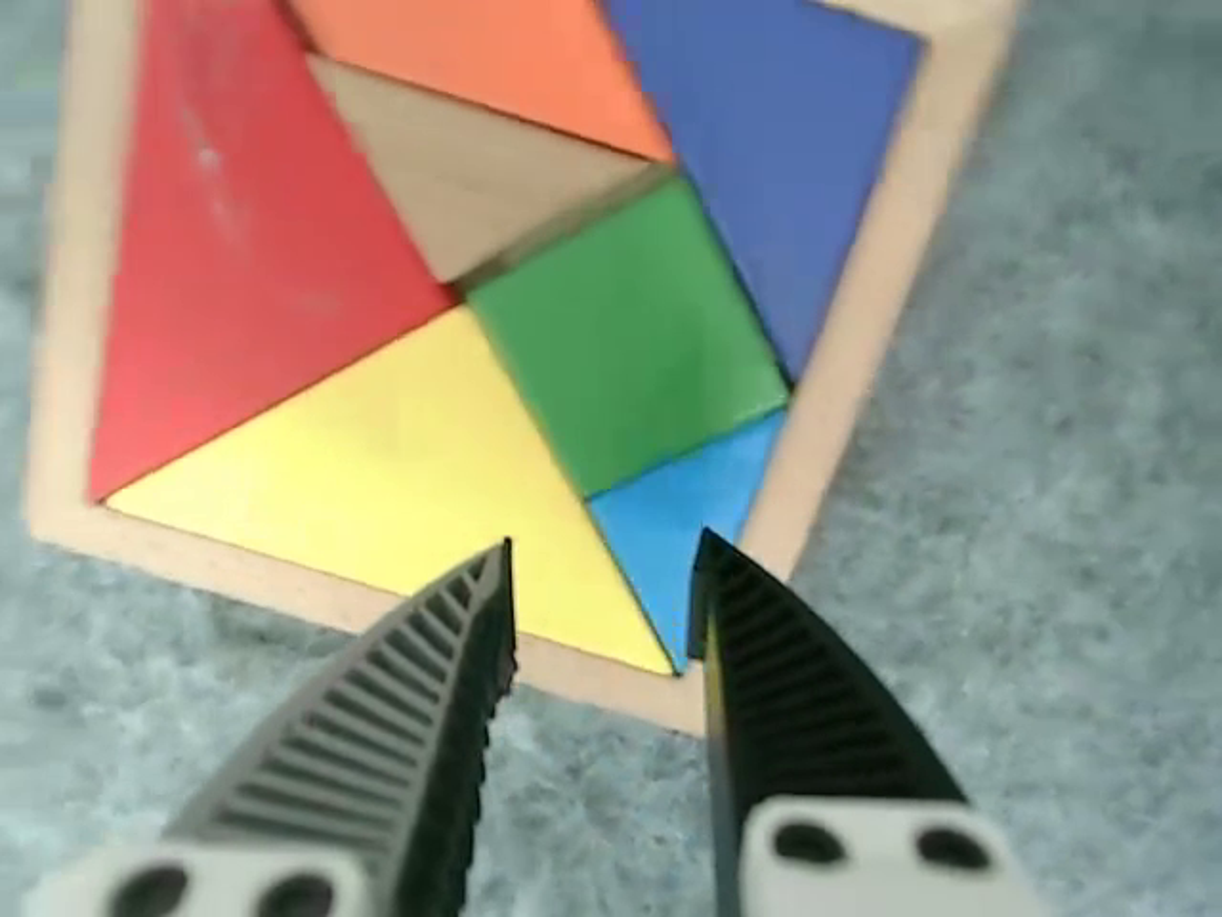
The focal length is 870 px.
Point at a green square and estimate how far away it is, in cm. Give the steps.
Pixel: (631, 335)
Edges: (574, 237), (690, 450)
Span in pixels = sqrt((690 - 574)**2 + (450 - 237)**2) = 243 px
Actual span ~ 3.5 cm
Distance = focal length * actual span / span in pixels = 870 * 3.5 / 243 = 12.5 cm
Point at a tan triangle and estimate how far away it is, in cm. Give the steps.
Pixel: (468, 180)
Edges: (437, 278), (490, 112)
Span in pixels = sqrt((490 - 437)**2 + (278 - 112)**2) = 174 px
Actual span ~ 2.3 cm
Distance = focal length * actual span / span in pixels = 870 * 2.3 / 174 = 11.5 cm
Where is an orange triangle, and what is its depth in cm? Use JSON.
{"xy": [497, 58], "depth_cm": 11.3}
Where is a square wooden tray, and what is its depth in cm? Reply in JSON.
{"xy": [854, 325], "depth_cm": 12.0}
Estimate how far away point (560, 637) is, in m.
0.14
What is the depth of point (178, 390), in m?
0.13
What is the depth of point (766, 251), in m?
0.12
